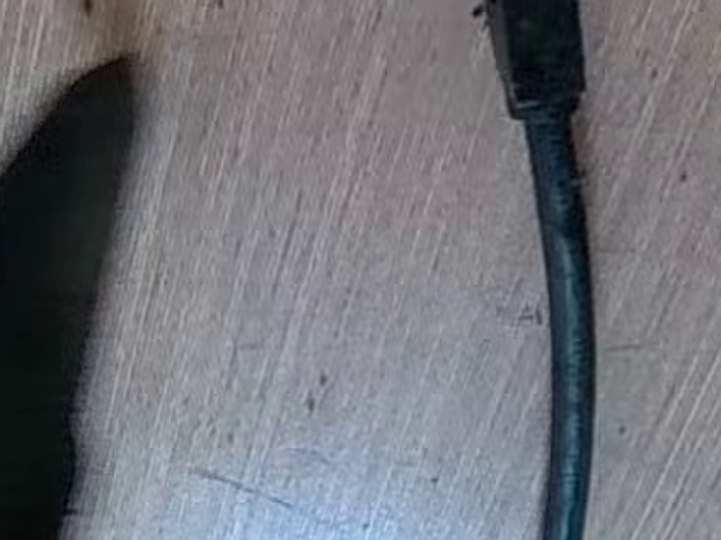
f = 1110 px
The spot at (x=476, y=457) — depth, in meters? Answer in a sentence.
Relative to the camera, the spot at (x=476, y=457) sits at a depth of 0.146 meters.
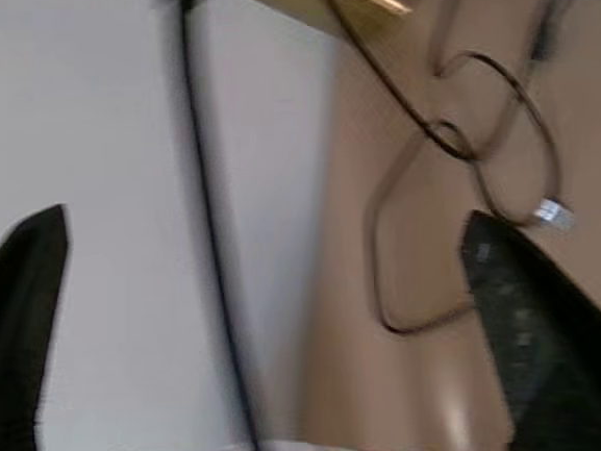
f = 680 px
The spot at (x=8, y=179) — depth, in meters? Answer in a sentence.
Relative to the camera, the spot at (x=8, y=179) sits at a depth of 0.439 meters.
